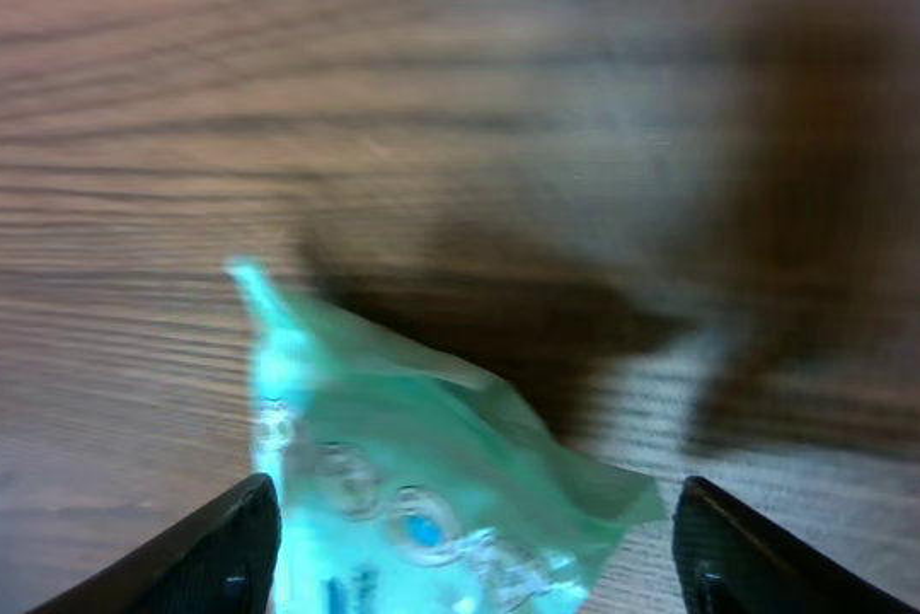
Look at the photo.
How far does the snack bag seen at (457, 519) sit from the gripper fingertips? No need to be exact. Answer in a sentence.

The straight-line distance between the gripper tips and the snack bag is 5 millimeters.

